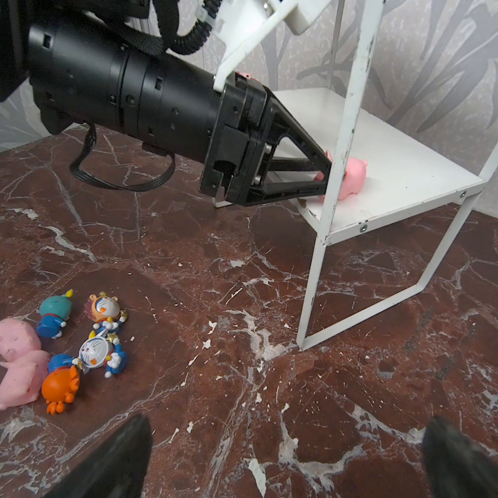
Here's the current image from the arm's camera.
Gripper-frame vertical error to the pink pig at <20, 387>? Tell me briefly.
Go 125 mm down.
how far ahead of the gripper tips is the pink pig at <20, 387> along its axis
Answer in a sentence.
The approach depth from the fingertips to the pink pig at <20, 387> is about 127 mm.
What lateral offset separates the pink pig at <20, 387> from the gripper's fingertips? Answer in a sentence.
Compared with the fingertips, the pink pig at <20, 387> sits off to the side by 232 mm to the left.
